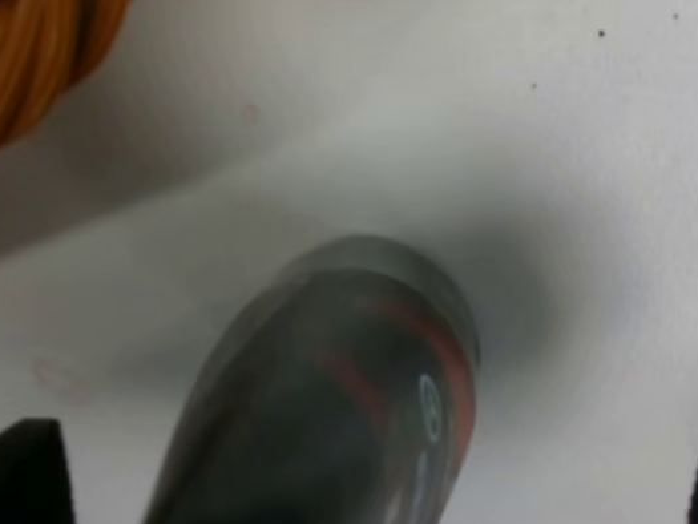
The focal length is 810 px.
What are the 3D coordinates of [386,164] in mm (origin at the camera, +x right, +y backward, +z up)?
(7, -163, 20)

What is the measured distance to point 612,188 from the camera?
0.512 feet

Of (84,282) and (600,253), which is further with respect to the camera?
(84,282)

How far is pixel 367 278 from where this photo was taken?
0.167 meters

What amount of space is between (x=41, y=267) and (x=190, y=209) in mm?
38

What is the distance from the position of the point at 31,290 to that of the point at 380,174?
0.083m

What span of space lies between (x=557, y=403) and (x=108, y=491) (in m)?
0.107

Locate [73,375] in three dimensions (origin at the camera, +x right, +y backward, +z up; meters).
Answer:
(-0.063, -0.188, -0.026)

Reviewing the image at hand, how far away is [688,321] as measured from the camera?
0.160 meters

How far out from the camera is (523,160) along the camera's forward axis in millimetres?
158

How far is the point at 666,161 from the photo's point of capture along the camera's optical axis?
15.3 centimetres

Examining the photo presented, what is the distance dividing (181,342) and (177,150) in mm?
42

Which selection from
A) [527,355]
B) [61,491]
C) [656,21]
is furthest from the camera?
[527,355]

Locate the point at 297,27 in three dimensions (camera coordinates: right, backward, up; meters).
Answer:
(-0.010, -0.159, 0.045)

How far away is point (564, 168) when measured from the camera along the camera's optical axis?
0.514 feet

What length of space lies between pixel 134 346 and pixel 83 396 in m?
0.019

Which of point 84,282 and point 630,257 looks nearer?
point 630,257

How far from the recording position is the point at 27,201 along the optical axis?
178mm

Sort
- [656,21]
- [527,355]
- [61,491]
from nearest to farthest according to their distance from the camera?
[61,491]
[656,21]
[527,355]

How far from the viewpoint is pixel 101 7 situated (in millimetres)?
77

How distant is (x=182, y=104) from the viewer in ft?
0.547

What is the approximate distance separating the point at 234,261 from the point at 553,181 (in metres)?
0.068

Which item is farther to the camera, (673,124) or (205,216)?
(205,216)
